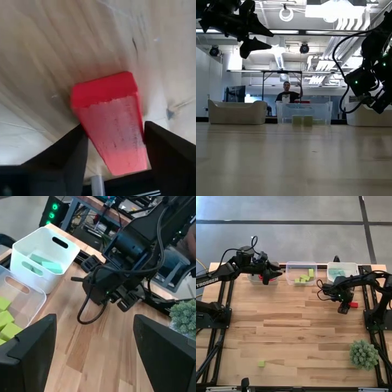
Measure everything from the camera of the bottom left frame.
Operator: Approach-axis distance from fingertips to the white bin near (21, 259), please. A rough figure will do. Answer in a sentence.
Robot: The forward distance from the fingertips along the gripper's axis to the white bin near (21, 259) is 33 centimeters.
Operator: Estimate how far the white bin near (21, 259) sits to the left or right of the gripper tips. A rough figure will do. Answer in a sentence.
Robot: Compared with the fingertips, the white bin near (21, 259) sits off to the side by 15 centimeters left.
